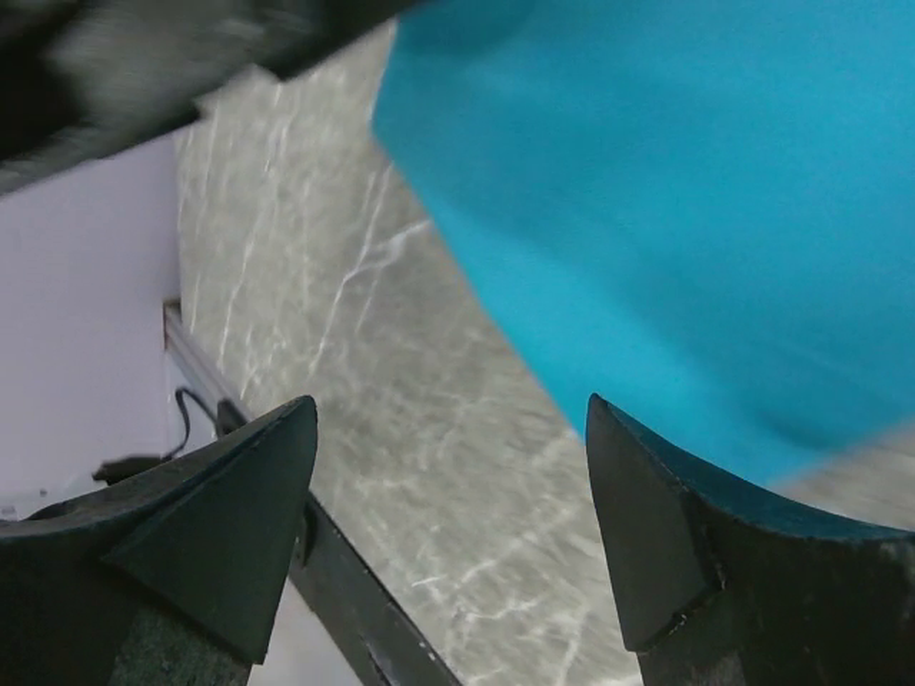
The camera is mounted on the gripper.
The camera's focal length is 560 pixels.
Q1. Looking at the image, does the black rail located at (343, 600) sit to the right of the end effector?
A1. no

Q2. Looking at this photo, what's the depth of the black rail located at (343, 600) (inches)? Reply in plain English.
A2. About 19.0 in from the camera.

